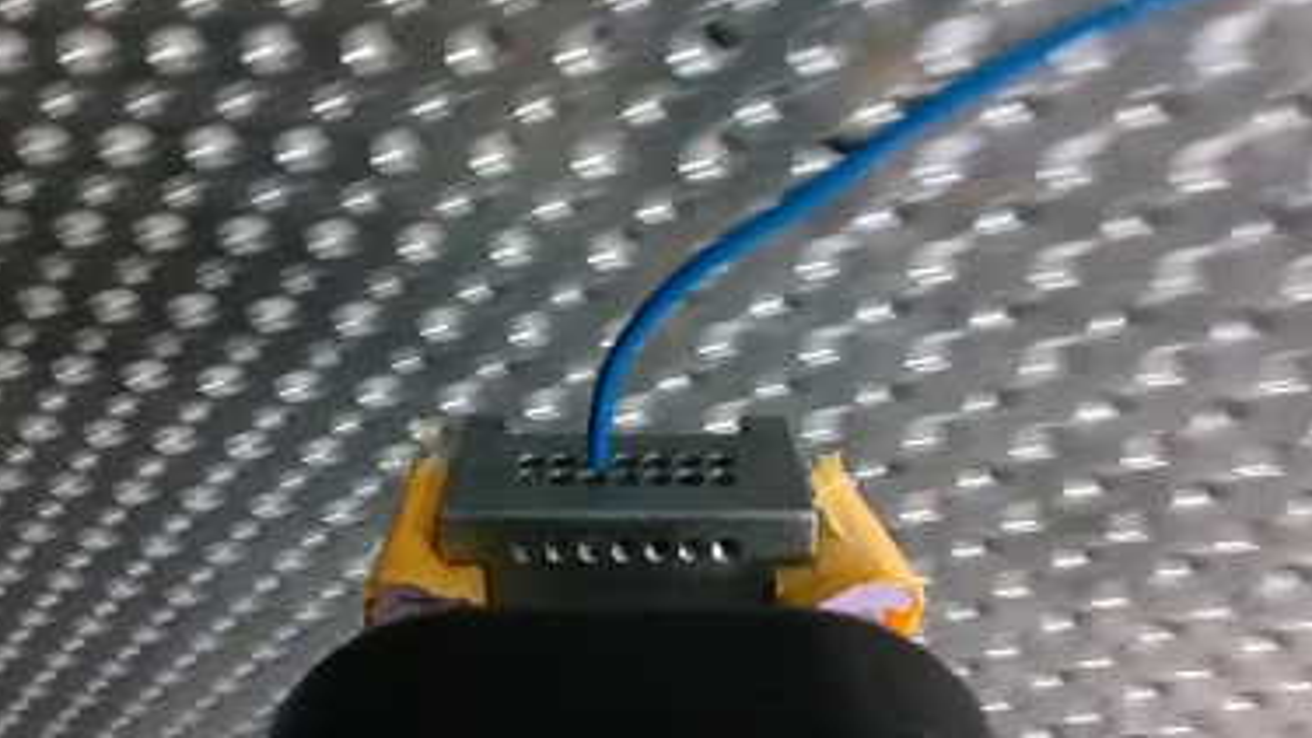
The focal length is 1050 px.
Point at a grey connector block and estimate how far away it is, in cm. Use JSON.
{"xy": [669, 529], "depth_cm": 11.5}
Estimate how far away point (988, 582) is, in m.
0.232
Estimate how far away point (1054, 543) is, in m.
0.222
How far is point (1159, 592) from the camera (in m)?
0.223
